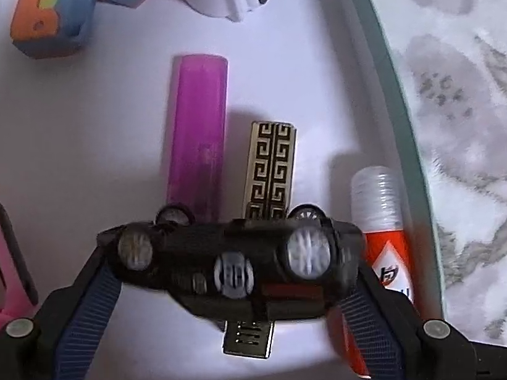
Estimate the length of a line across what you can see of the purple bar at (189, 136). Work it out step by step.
Real span ≈ 2.2 cm
Edges: (168, 135), (225, 139)
Apparent span = √((225 - 168)² + (139 - 135)²) = 57 px
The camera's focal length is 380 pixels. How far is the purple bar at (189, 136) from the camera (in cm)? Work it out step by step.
Depth = focal length · real span / apparent span = 380 · 2.2 / 57 = 14.7 cm
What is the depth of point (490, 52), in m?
0.15
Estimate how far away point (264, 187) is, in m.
0.12
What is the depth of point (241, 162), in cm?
14.8
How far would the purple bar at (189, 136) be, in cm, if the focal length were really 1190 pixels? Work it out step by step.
Depth = focal length · real span / apparent span = 1190 · 2.2 / 57 = 45.9 cm
